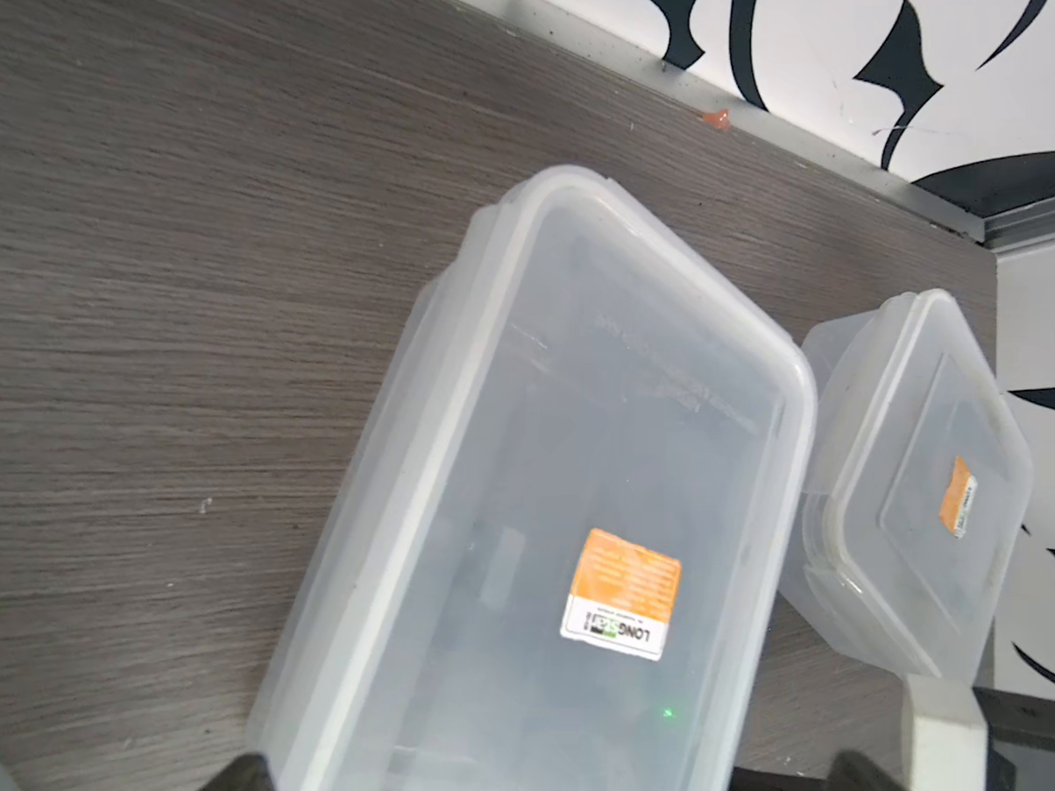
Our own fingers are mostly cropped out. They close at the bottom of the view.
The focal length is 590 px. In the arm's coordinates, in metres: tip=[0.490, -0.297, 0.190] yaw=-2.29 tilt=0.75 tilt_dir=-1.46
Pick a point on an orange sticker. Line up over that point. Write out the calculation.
Orange sticker: pixel (619, 609)
Spot straight below the gripper: (401, 678)
Gap right in the image ≈ 0.068 m
Gap up in the image ≈ 0.010 m
Image right, in the arm's axes = (cos(yaw), sin(yaw)) = (cos(-2.29), sin(-2.29)) = (-0.659, -0.752)
Image up, in the arm's axes = (-sin(yaw), cos(yaw)) = (0.752, -0.659)
Move = gap right * image right + gap up * image up = 0.068 * (-0.659, -0.752) + 0.010 * (0.752, -0.659) = (-0.037, -0.058) m
New position = tip + move = (0.490, -0.297) + (-0.037, -0.058) = (0.453, -0.355) m
Length of the move = sqrt((-0.037)^2 + (-0.058)^2) = 0.069 m
Lined up before moving (within 0.02 m)? 0.069 >= 0.02, so no
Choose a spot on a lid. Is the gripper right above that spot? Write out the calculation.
Lid: pixel (497, 722)
Spot straight below the gripper: (401, 678)
Gap right in the image ≈ 0.028 m
Gap up in the image ≈ -0.015 m
Image right, in the arm's axes = (cos(yaw), sin(yaw)) = (cos(-2.29), sin(-2.29)) = (-0.659, -0.752)
Image up, in the arm's axes = (-sin(yaw), cos(yaw)) = (0.752, -0.659)
Move = gap right * image right + gap up * image up = 0.028 * (-0.659, -0.752) + (-0.015) * (0.752, -0.659) = (-0.030, -0.011) m
New position = tip + move = (0.490, -0.297) + (-0.030, -0.011) = (0.460, -0.308) m
Length of the move = sqrt((-0.030)^2 + (-0.011)^2) = 0.032 m
Lined up (within 0.02 m)? 0.032 >= 0.02, so no
